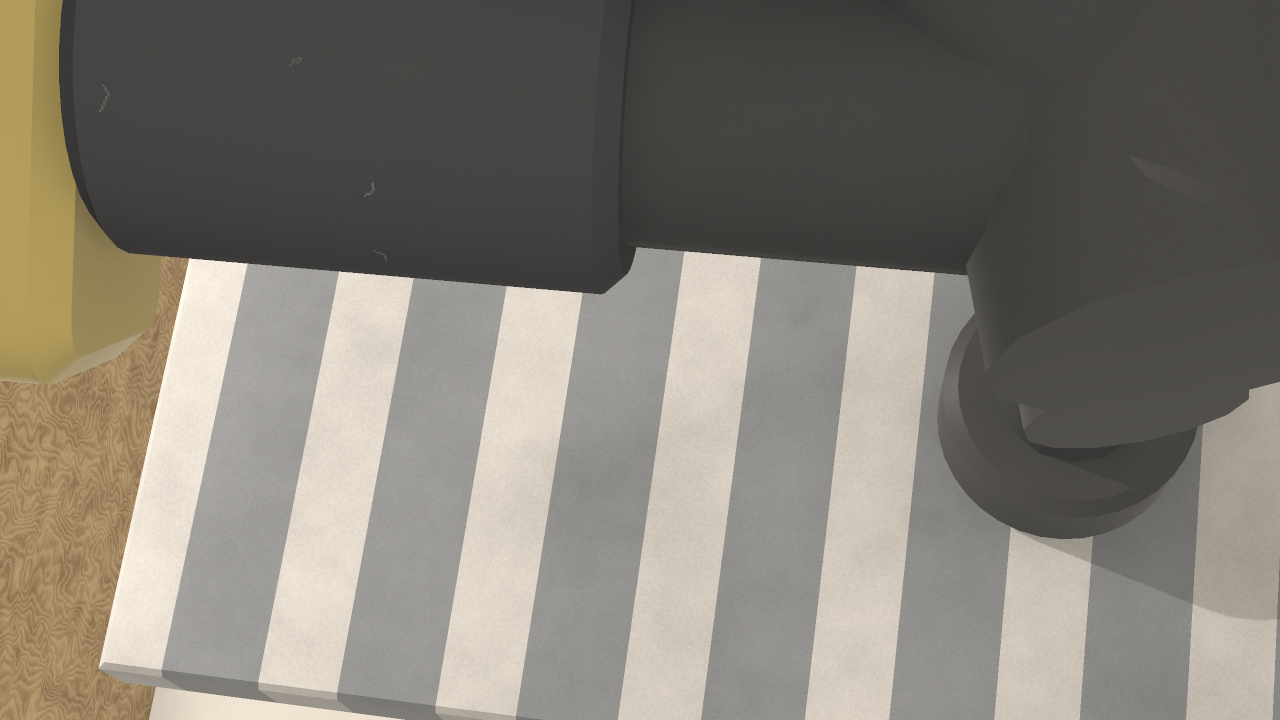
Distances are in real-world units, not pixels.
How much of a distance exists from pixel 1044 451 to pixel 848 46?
35.0 centimetres

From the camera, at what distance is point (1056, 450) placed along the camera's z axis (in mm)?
585

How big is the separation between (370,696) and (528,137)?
1.288 ft

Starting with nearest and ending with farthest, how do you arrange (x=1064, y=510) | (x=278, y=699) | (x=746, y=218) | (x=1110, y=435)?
(x=746, y=218) < (x=1110, y=435) < (x=1064, y=510) < (x=278, y=699)

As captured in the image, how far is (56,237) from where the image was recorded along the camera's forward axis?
0.888 ft

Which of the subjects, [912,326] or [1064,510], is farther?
[912,326]

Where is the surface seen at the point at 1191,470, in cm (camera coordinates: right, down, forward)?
(16.9, 3.4, 62.4)

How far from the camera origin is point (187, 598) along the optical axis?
633mm

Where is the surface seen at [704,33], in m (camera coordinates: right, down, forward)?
(0.008, -0.041, 0.259)

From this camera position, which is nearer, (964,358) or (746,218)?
(746,218)

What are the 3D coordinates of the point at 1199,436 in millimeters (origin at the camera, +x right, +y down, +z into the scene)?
(172, 24, 627)

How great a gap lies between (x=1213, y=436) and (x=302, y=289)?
11.50 inches

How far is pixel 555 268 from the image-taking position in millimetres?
270

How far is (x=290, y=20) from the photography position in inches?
10.05

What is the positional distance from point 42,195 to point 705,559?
37.9cm

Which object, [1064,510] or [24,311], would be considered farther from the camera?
[1064,510]

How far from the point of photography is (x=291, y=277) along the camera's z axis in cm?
66.5

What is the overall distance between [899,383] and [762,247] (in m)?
0.373

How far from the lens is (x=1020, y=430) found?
0.589 metres

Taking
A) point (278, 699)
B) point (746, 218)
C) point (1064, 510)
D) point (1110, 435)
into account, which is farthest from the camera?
point (278, 699)

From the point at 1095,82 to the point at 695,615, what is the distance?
388mm

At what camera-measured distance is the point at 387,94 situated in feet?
0.838

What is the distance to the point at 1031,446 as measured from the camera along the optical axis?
59.3cm
